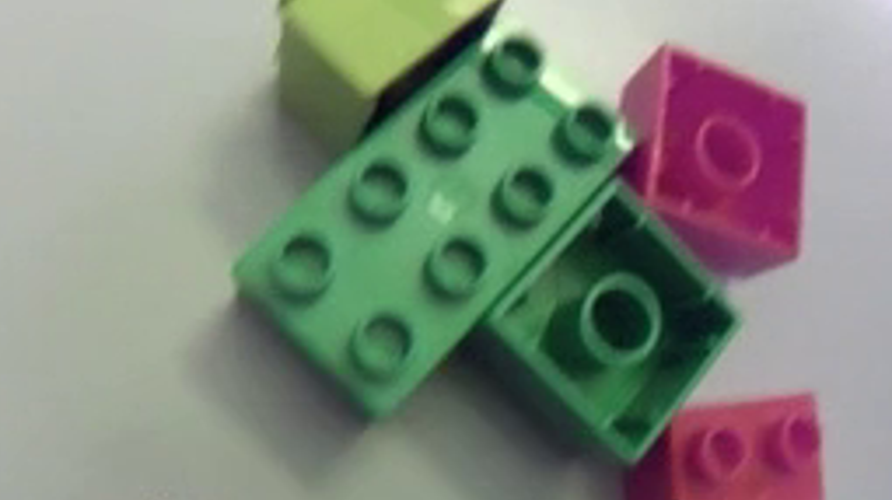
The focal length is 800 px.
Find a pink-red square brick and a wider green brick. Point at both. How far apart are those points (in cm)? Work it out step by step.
Pink-red square brick: pixel (715, 166), depth ≈ 13.2 cm
Wider green brick: pixel (414, 232), depth ≈ 11.8 cm
Offset across the image ≈ 5.5 cm
Depth offset = 13.2 - 11.8 = 1.4 cm
Total distance = √(offset across the image² + depth offset²) = √(5.5² + 1.4²) = 5.7 cm
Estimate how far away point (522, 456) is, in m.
0.135
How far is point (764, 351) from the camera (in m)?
0.147
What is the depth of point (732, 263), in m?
0.135
